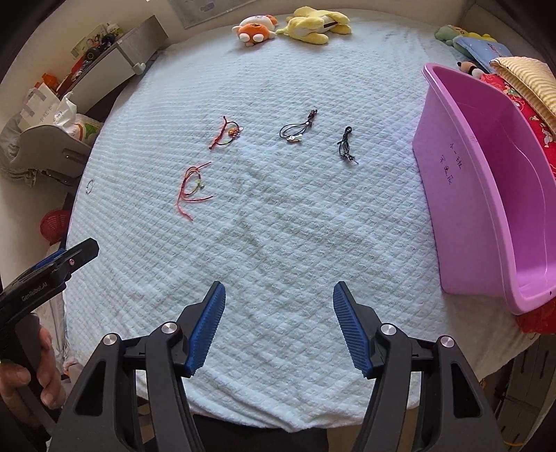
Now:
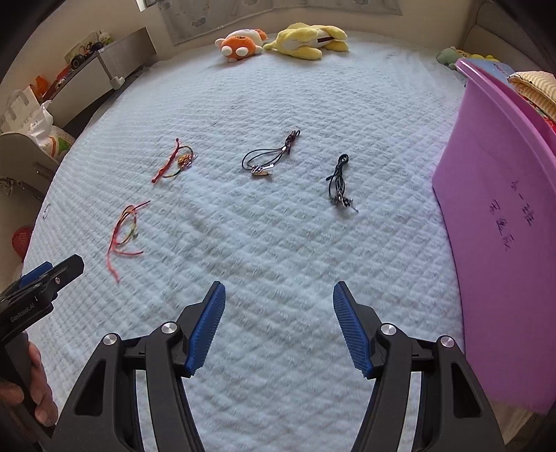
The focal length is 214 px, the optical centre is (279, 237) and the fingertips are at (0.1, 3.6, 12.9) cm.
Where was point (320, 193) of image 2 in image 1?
[333, 152]
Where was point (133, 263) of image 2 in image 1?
[203, 205]
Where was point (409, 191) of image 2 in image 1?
[393, 150]
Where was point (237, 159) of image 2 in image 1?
[275, 131]
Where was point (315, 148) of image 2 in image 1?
[328, 122]
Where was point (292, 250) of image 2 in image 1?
[318, 187]
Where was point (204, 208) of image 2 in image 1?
[257, 164]
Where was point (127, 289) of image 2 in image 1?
[201, 224]
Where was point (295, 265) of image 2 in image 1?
[321, 195]
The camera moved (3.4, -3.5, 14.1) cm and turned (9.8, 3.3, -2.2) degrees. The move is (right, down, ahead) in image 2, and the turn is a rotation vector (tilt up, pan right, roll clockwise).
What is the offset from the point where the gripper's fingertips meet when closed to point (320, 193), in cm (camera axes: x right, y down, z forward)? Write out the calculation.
Same point in image 1: (333, 152)
Lens distortion: small
With the camera's turn undone = (333, 152) rotated by (-9.8, -3.3, 2.2) degrees = (320, 195)
Shift in y = 195 − 193 = 2 px, too small to triangulate
Depth by eye ≈ 25.0 cm
Right of the camera = (x − centre x) × depth ÷ focal length = (320 − 279) × 25.0 ÷ 214 = 4.8 cm
Down from the camera = (y − centre y) × depth ÷ focal length = (193 − 237) × 25.0 ÷ 214 = -5.1 cm
From the fingertips = (right, down, depth) − fingertips = (4.8, -5.1, 25.0) − (0.1, 3.6, 12.9) = (4.7, -8.7, 12.1) cm
Would closing now pinch that exact spot? no
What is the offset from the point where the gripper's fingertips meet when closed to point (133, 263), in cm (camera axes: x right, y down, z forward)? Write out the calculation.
Same point in image 1: (203, 205)
Lens distortion: too large to triangulate
Depth by eye ≈ 23.7 cm
Right of the camera ≈ -19.7 cm
Down from the camera ≈ 3.4 cm
From the fingertips = (right, down, depth) − fingertips = (-19.7, 3.4, 23.7) − (0.1, 3.6, 12.9) = (-19.8, -0.2, 10.8) cm
Would closing now pinch that exact spot? no
